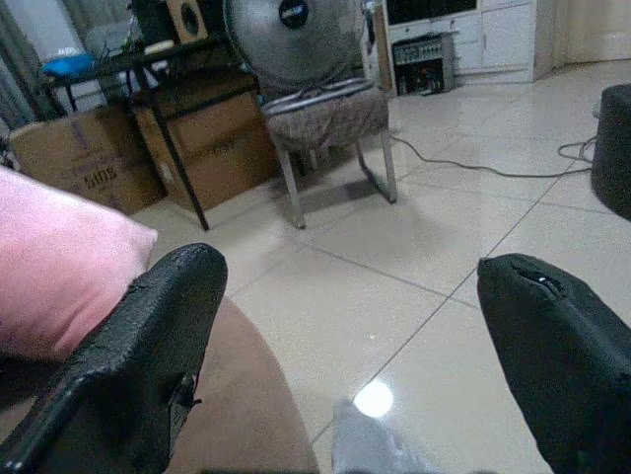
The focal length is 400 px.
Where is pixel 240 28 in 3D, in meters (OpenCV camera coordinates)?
(-0.253, -0.682, 1.315)

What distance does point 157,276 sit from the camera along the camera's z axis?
0.08m

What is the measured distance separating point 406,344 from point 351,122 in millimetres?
743

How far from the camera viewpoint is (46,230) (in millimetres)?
459

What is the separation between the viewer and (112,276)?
0.48 meters

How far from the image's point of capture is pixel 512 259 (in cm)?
9.2

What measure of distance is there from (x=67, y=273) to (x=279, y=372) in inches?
10.35

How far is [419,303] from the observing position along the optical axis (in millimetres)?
1018

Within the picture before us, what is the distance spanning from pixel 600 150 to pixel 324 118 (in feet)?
2.72

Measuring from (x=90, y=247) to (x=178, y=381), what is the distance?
0.48 m

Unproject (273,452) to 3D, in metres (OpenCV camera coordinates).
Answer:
(-0.040, 0.198, 0.368)

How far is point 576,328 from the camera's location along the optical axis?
0.07m

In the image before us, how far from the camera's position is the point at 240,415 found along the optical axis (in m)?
0.40

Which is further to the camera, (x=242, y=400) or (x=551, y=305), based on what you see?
(x=242, y=400)

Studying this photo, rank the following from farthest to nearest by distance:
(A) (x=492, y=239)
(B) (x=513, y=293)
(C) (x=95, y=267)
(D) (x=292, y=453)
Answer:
(A) (x=492, y=239) → (C) (x=95, y=267) → (D) (x=292, y=453) → (B) (x=513, y=293)

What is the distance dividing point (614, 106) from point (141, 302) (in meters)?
1.36

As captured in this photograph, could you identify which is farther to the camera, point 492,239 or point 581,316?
point 492,239

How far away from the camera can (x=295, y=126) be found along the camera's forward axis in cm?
130.1

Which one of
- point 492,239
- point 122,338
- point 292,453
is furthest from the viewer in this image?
point 492,239

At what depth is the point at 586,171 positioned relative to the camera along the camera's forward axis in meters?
1.38

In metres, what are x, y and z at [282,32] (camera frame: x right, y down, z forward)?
(-0.113, -0.664, 1.305)

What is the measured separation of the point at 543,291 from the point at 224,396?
396 millimetres

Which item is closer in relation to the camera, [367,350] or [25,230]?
[25,230]
